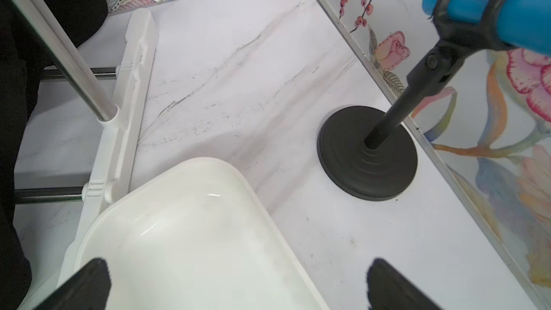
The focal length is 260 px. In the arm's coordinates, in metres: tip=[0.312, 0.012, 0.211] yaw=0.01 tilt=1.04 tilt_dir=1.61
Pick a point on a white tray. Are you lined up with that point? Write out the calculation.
White tray: at (217, 303)
Where the gripper would land if lowered vertically: (245, 296)
Offset right in the image ≈ -0.027 m
Offset up in the image ≈ -0.006 m
Image right, in the arm's axes = (cos(yaw), sin(yaw)) = (cos(0.01), sin(0.01)) = (1.000, 0.010)
Image up, in the arm's axes = (-sin(yaw), cos(yaw)) = (-0.010, 1.000)
Move = offset right × image right + offset up × image up = -0.027 × (1.000, 0.010) + (-0.006) × (-0.010, 1.000) = (-0.027, -0.006) m
New position = tip + move = (0.312, 0.012) + (-0.027, -0.006) = (0.285, 0.006) m
Length of the move = √((-0.027)² + (-0.006)²) = 0.028 m
Lined up (within 0.02 m)? 0.028 ≥ 0.02, so no
